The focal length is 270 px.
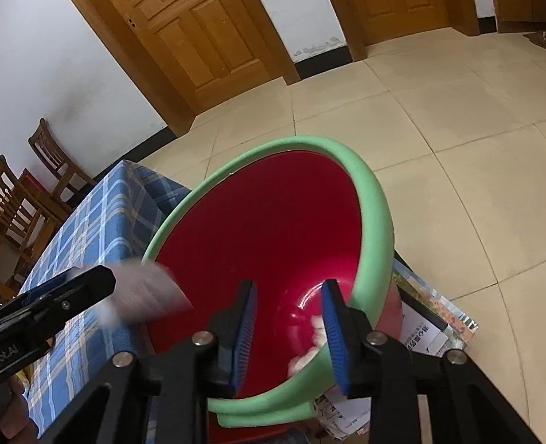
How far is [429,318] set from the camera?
1.012 ft

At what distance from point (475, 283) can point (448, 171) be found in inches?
15.22

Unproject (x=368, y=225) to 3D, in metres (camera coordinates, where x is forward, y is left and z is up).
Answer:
(0.143, -0.052, -0.002)

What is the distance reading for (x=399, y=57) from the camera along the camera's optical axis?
1250mm

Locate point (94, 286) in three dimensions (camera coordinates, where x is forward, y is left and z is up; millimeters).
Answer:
(126, 100, -36)

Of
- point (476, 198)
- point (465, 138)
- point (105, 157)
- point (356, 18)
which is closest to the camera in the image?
point (476, 198)

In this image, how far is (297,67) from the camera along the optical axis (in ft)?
4.830

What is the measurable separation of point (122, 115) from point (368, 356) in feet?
7.163

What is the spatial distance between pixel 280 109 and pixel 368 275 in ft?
4.745

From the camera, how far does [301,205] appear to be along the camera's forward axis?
31.5 cm

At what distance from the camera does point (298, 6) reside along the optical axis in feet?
3.831

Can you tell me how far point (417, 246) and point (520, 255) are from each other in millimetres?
304

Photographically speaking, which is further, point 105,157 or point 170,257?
point 105,157

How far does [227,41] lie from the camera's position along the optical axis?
1513 millimetres

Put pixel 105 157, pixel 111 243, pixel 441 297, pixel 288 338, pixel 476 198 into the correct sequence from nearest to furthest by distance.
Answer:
pixel 111 243
pixel 441 297
pixel 288 338
pixel 476 198
pixel 105 157

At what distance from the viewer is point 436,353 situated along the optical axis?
0.280 meters

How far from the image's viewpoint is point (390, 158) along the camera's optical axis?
87.8 cm

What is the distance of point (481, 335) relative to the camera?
44.6 centimetres

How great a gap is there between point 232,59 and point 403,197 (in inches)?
59.51

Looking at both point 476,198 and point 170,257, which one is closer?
point 170,257

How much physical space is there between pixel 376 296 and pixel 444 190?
75.0 centimetres

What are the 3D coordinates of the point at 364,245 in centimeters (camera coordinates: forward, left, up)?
(14.0, -4.9, -1.2)
